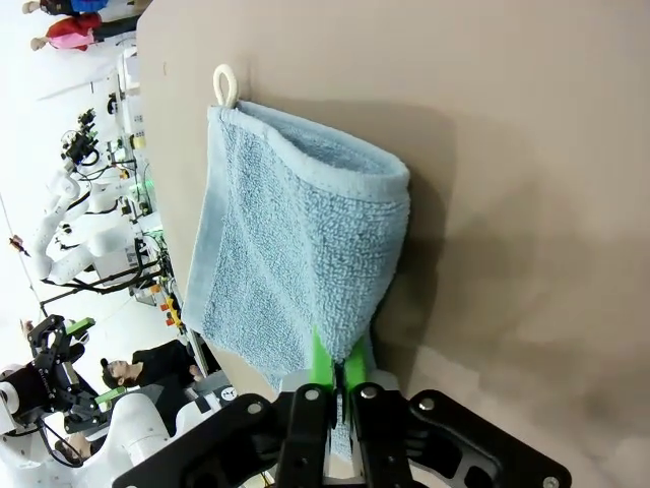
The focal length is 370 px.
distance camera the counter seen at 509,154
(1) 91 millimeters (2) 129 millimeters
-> (1)
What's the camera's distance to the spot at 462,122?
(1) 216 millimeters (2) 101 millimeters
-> (2)
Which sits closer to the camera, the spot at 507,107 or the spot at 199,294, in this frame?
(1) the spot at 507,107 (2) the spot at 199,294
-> (1)
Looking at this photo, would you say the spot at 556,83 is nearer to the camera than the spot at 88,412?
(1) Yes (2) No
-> (1)
